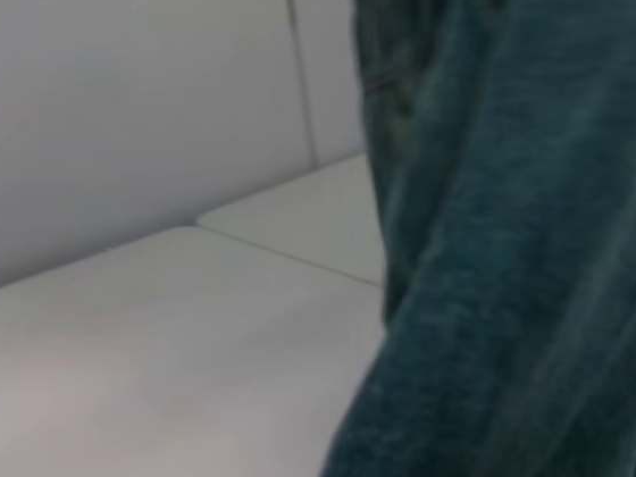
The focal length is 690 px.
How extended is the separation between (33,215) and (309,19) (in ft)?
1.15

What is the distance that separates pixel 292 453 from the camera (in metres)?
0.35

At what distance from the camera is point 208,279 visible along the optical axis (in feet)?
1.89

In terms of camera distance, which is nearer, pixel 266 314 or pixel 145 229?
pixel 266 314

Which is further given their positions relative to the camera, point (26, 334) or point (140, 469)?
point (26, 334)

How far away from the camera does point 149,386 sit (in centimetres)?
42.7

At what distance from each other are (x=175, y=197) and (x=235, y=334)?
26.2 centimetres

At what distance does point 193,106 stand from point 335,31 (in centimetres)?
19.9

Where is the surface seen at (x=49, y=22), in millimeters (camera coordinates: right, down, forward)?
(-221, -178, 577)

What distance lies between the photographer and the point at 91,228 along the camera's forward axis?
65.0 centimetres

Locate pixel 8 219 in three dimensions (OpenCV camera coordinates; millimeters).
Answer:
(-263, -16, 599)

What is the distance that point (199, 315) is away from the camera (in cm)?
51.3

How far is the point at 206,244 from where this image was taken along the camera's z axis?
65.7cm

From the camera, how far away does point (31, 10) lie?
0.56 m

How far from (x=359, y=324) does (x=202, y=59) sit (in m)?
0.34

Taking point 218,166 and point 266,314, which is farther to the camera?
point 218,166

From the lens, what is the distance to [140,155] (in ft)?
2.17

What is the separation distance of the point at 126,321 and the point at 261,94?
0.32m

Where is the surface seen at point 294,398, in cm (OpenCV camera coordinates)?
(-1.3, 9.1, 39.4)

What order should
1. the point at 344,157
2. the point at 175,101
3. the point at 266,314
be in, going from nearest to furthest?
the point at 266,314 < the point at 175,101 < the point at 344,157

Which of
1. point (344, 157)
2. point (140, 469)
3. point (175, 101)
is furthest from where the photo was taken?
point (344, 157)

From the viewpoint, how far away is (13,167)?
0.59m

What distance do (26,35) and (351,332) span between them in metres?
0.36
